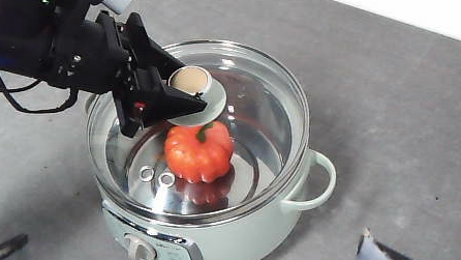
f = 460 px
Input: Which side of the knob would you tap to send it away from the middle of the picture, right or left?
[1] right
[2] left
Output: [1] right
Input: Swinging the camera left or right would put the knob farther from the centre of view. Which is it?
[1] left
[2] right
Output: [2] right
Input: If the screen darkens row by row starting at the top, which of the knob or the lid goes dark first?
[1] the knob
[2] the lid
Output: [2] the lid
